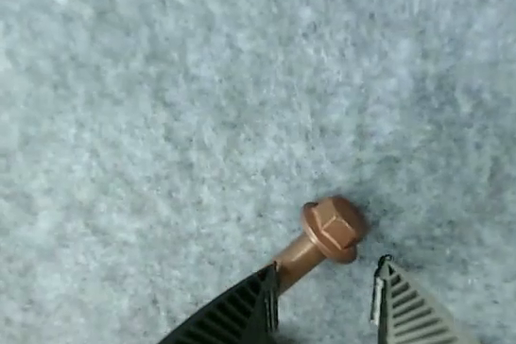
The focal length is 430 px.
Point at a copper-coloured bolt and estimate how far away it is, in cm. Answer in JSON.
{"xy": [335, 226], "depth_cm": 11.0}
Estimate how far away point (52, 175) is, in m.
0.126
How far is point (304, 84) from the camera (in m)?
0.110
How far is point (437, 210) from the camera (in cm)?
12.0
